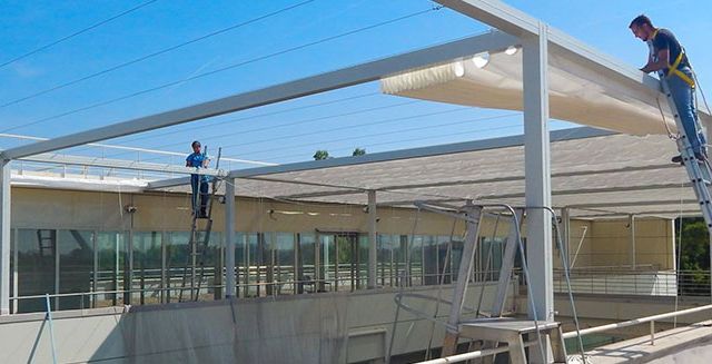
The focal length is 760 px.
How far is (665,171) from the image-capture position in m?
13.7

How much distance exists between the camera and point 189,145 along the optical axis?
49.0 ft

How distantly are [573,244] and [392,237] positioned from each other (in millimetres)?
10685

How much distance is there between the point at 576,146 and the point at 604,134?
3.29 ft

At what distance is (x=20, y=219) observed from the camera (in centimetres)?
1431

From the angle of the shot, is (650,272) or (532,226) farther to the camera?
(650,272)

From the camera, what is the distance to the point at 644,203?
21.2m

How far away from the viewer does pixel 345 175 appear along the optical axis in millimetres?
15148

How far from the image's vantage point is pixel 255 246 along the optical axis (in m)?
18.9

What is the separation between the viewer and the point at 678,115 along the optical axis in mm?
7402

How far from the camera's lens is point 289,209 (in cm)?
1977

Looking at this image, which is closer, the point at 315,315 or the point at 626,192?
the point at 315,315

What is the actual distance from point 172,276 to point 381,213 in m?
7.75

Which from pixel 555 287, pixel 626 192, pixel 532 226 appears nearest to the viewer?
pixel 532 226

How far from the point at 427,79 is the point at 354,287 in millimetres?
14930

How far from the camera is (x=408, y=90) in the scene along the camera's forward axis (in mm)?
6547

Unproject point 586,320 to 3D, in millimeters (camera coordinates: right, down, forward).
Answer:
(6516, 3894, 21375)

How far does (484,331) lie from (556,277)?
67.1 ft

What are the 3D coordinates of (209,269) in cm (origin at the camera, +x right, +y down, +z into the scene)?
(-336, 202, 1738)

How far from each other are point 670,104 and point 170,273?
11829 millimetres

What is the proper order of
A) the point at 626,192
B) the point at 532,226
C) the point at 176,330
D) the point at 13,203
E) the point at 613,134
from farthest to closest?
the point at 626,192, the point at 13,203, the point at 176,330, the point at 613,134, the point at 532,226

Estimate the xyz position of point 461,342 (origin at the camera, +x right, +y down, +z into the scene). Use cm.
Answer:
(94, 144, 679)

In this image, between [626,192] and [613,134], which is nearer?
[613,134]
